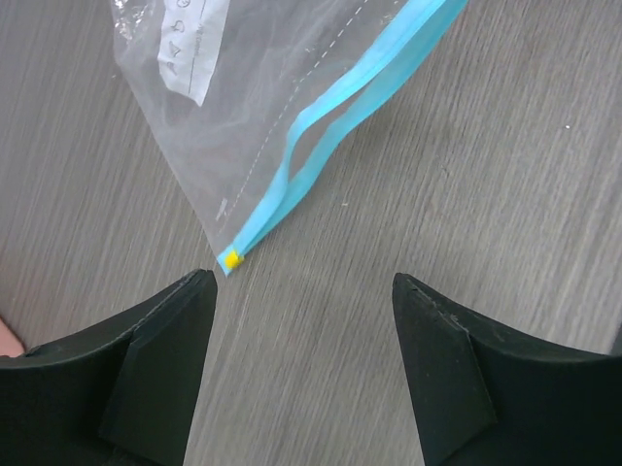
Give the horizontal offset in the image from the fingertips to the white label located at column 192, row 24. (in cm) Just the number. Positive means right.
-9.9
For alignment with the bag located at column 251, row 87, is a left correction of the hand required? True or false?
True.
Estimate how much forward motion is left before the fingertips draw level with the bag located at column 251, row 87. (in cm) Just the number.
20.5
